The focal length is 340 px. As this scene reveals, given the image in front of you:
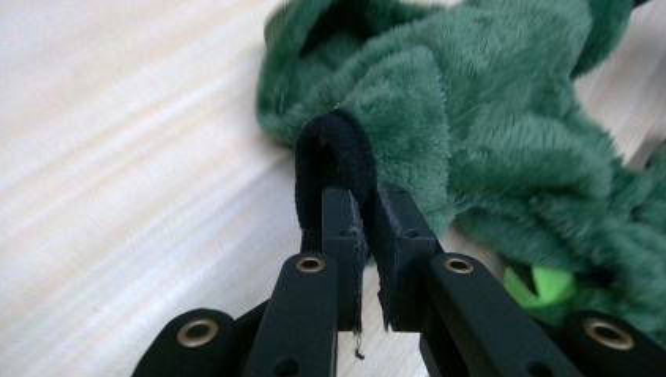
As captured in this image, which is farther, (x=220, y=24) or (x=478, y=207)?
(x=220, y=24)

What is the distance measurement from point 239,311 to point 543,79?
0.522 feet

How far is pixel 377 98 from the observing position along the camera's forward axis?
114mm

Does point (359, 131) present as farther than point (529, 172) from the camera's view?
No

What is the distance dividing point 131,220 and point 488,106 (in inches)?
6.46

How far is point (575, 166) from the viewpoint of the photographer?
13.6 centimetres

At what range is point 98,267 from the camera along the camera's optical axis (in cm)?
14.6

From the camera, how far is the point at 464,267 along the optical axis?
0.071 meters

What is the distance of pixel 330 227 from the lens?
82mm

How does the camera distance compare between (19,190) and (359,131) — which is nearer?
(359,131)

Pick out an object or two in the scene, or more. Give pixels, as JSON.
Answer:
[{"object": "dark ribbed cuff", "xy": [333, 158]}]

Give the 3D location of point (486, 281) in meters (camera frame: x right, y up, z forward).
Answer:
(0.030, -0.018, 0.066)

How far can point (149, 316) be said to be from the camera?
0.455 feet

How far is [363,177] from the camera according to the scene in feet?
0.320

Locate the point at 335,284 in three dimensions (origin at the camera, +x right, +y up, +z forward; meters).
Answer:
(0.000, -0.018, 0.065)

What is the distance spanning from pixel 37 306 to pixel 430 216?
160mm

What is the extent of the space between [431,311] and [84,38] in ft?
0.815

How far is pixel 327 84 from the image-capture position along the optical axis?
161 mm
